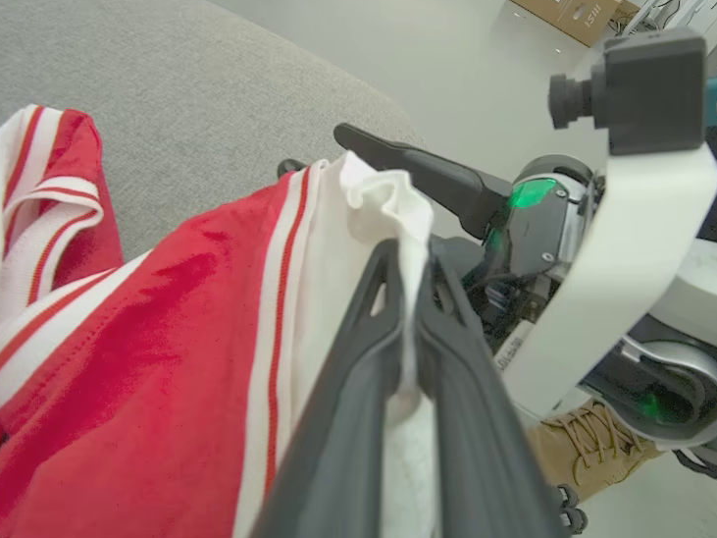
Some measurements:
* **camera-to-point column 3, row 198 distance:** 198 millimetres.
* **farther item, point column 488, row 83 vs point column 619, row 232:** Point column 488, row 83.
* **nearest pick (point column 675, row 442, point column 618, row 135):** Point column 618, row 135.
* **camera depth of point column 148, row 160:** 297 millimetres.
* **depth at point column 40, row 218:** 204 millimetres.
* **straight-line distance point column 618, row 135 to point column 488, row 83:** 1702 millimetres.
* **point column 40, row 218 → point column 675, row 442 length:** 253 millimetres.
